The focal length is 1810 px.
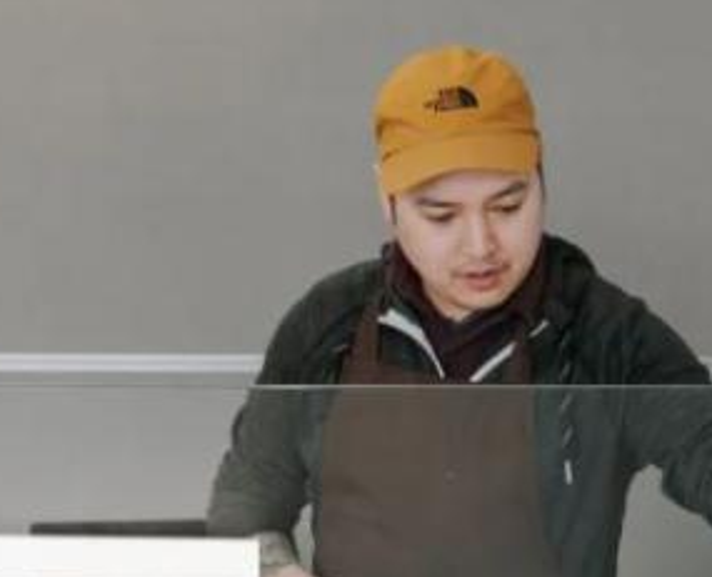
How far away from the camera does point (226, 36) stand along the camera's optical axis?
122 inches

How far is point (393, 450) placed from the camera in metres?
1.44

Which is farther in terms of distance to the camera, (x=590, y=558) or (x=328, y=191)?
(x=328, y=191)

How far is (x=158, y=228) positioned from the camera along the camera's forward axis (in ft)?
10.1

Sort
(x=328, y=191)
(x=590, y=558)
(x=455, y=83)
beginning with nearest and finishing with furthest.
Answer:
(x=590, y=558) < (x=455, y=83) < (x=328, y=191)

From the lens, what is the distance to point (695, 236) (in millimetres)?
3020

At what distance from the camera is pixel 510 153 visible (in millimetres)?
1710

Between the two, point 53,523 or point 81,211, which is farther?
point 81,211

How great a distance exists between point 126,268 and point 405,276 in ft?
4.44

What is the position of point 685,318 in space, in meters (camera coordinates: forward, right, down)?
(3.02, 0.55, 0.05)

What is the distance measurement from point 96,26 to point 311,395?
70.1 inches

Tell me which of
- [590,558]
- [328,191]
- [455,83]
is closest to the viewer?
[590,558]

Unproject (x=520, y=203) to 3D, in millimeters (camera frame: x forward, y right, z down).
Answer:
(1747, 159, -82)

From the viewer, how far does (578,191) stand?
10.0 feet

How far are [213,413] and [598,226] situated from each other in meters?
1.69

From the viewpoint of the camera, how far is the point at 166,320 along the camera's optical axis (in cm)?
305

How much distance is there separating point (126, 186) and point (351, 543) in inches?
68.7

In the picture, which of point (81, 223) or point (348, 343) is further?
point (81, 223)

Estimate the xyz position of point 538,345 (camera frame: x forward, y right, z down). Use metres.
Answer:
(1.67, 0.17, 0.05)

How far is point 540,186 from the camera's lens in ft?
5.93

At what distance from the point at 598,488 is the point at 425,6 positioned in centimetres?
177

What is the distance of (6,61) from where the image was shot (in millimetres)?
3107

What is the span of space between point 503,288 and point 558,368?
0.12 m
